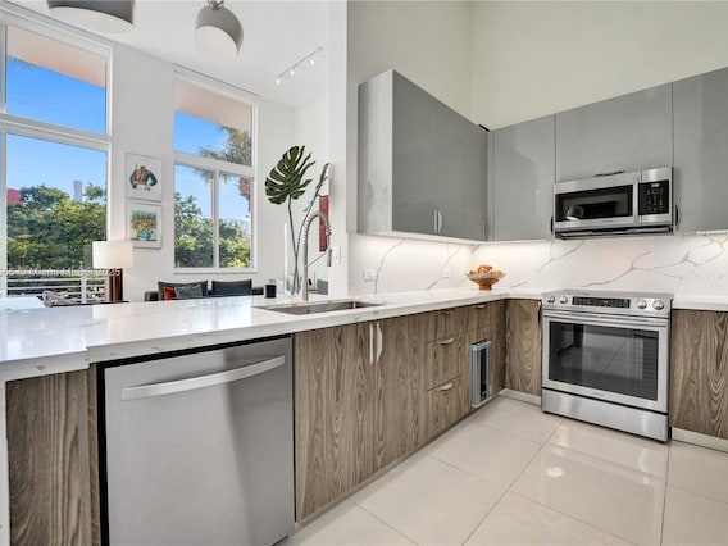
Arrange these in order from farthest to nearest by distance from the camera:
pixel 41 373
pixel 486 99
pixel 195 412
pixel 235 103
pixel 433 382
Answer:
1. pixel 235 103
2. pixel 486 99
3. pixel 433 382
4. pixel 195 412
5. pixel 41 373

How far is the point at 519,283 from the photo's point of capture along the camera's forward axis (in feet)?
11.0

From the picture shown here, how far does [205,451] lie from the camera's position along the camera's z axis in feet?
3.72

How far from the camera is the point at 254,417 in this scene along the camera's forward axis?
1.26 metres

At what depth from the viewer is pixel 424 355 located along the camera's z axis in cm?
204

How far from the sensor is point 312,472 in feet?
4.80

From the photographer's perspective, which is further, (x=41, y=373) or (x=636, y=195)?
(x=636, y=195)

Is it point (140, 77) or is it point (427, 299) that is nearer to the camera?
point (427, 299)

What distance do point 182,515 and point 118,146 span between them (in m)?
5.26

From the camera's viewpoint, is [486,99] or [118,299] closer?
[486,99]

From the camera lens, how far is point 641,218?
244 cm

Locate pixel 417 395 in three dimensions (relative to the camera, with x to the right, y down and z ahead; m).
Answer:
(0.29, 0.68, 2.00)

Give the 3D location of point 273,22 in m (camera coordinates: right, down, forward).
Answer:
(-1.05, -2.91, 4.23)

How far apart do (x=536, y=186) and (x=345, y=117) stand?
1.66 metres

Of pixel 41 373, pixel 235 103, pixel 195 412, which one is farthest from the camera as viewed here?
pixel 235 103

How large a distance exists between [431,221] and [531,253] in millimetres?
1306

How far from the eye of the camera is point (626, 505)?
1630 millimetres

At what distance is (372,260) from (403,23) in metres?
1.88

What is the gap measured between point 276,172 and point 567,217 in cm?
216

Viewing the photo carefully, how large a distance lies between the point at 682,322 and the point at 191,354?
2671 millimetres

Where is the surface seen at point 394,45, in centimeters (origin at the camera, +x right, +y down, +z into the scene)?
(23, -172, 274)

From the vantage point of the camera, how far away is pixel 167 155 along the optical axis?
208 inches

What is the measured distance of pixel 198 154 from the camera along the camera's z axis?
5.82 meters
